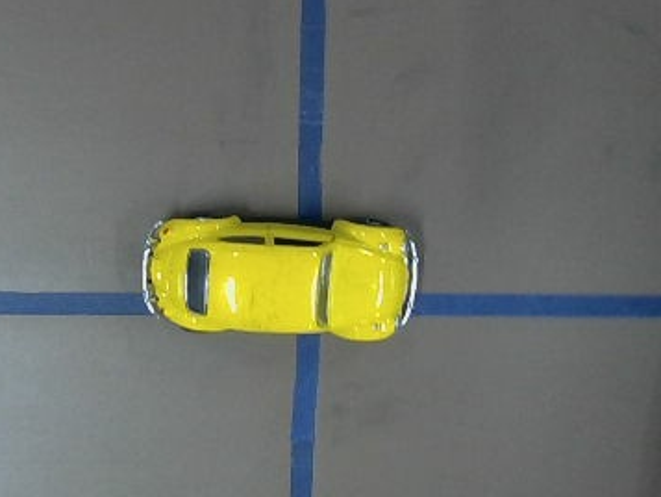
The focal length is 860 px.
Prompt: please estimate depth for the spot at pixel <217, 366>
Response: About 14.8 in

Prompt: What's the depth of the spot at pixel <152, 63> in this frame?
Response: About 13.7 in

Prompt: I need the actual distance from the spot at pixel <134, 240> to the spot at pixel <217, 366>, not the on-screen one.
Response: About 2.6 in

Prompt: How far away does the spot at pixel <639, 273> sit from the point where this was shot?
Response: About 15.3 in

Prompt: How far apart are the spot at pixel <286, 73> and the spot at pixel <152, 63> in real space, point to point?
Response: About 2.1 in

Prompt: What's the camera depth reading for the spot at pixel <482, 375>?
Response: About 15.4 in

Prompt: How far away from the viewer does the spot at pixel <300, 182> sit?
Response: About 14.4 in

